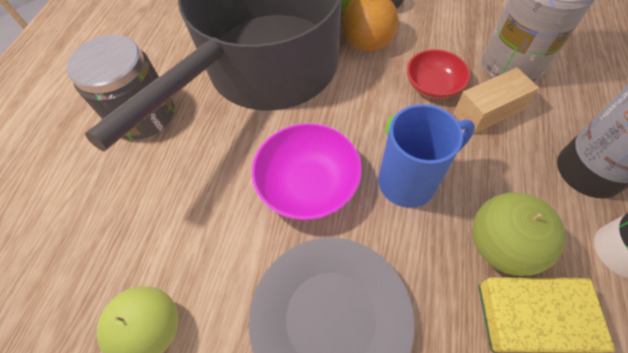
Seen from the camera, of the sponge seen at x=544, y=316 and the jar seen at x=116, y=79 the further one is the jar.
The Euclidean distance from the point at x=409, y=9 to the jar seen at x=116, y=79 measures 446 millimetres.
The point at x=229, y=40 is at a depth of 568 millimetres.
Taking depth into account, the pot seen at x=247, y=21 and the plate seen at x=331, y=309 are 454 millimetres apart.
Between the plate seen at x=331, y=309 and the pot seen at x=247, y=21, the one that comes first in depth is the plate.
